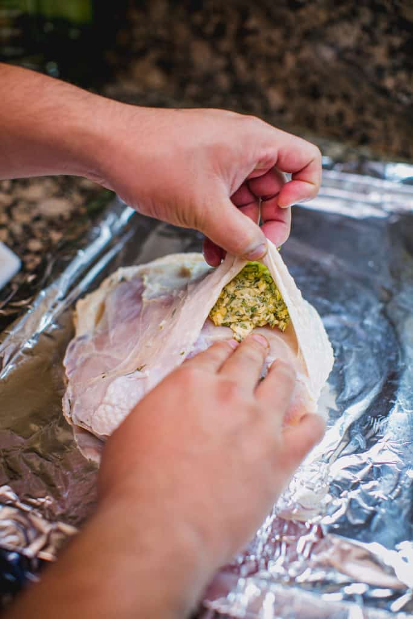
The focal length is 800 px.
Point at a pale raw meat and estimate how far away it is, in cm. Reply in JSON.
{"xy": [175, 333], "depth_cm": 51.9}
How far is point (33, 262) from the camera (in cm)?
65.8
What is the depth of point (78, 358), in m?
0.57
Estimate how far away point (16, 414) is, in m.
0.54
